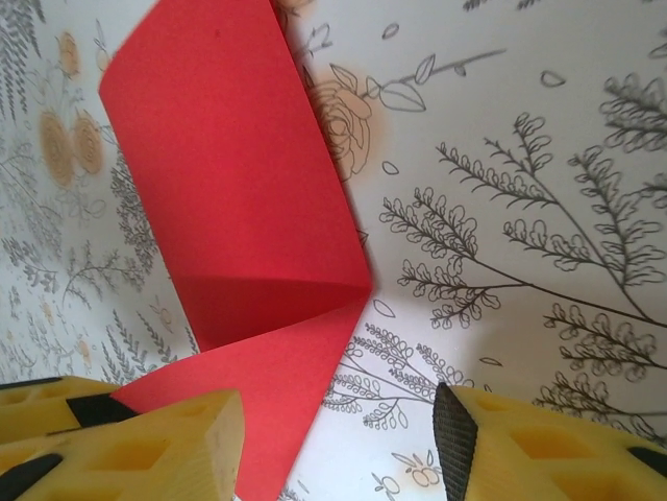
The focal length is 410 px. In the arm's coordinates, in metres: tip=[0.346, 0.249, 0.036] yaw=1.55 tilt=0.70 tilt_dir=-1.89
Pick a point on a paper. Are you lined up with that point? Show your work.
Paper: at (240, 209)
Going straight down, the gripper lands at: (394, 362)
Error right in the image ≈ -0.055 m
Error up in the image ≈ 0.039 m
Image right, in the arm's axes = (cos(yaw), sin(yaw)) = (cos(1.55), sin(1.55)) = (0.021, 1.000)
Image up, in the arm's axes = (-sin(yaw), cos(yaw)) = (-1.000, 0.021)
Move = error right × image right + error up × image up = -0.055 × (0.021, 1.000) + 0.039 × (-1.000, 0.021) = (-0.040, -0.054) m
Target = tip + move = (0.346, 0.249) + (-0.040, -0.054) = (0.306, 0.195) m
Length of the move = √((-0.040)² + (-0.054)²) = 0.067 m
Lined up (within 0.02 m)? 0.067 ≥ 0.02, so no
